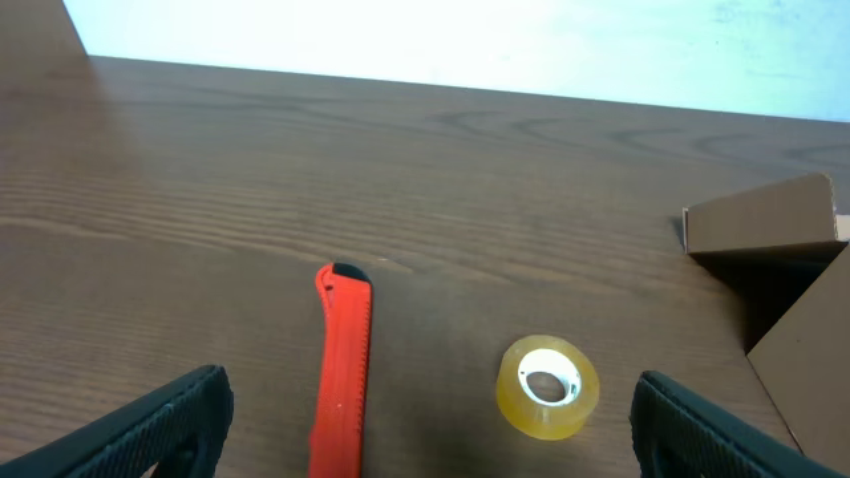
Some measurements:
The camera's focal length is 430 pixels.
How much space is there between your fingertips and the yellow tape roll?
6.1 in
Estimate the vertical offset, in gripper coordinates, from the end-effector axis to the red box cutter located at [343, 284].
down 3.1 in
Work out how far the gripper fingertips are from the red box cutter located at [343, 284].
7.7 in
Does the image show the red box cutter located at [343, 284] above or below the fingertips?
above
